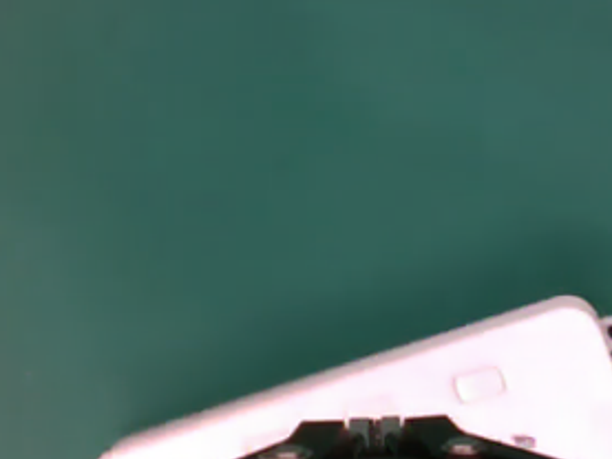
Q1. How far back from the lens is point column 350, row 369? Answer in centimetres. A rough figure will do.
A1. 39 centimetres.

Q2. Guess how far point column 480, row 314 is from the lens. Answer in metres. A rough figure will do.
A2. 0.39 metres.

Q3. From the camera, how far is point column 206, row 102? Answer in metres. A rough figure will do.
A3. 0.41 metres.

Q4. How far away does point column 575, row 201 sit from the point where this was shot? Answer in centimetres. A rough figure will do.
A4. 38 centimetres.

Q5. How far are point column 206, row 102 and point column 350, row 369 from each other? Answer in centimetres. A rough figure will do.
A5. 12 centimetres.

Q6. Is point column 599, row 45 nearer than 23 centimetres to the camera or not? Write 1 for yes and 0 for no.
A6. 0

